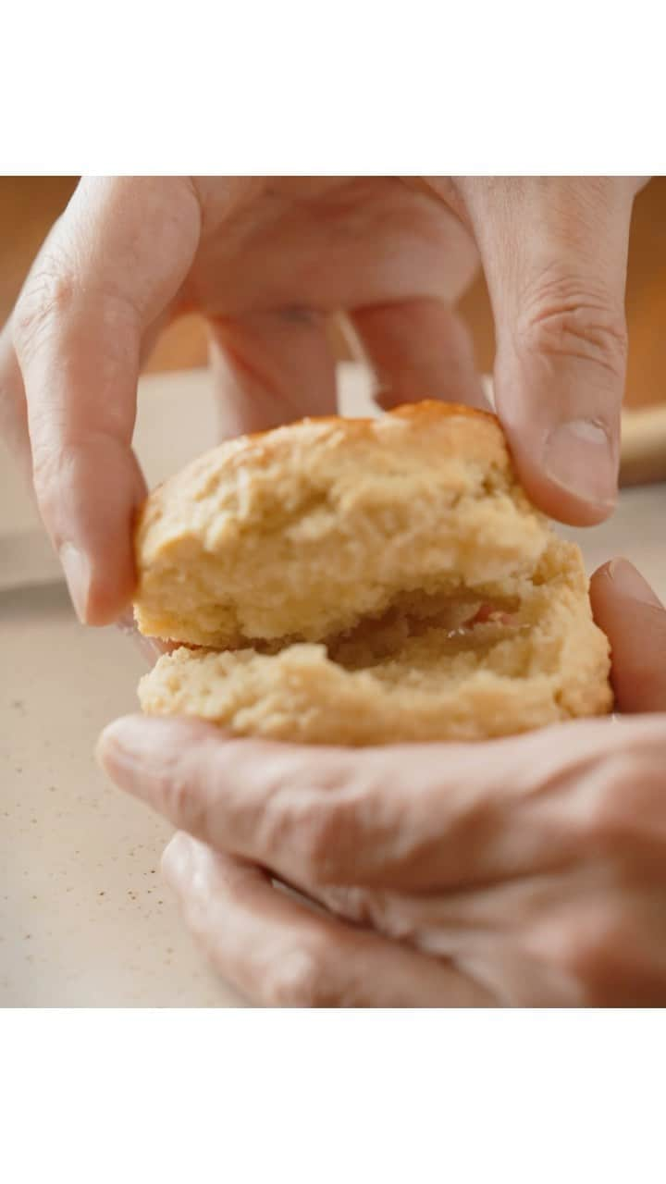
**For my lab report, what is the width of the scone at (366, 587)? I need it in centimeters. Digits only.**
6.4

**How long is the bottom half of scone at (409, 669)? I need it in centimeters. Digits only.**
6.7

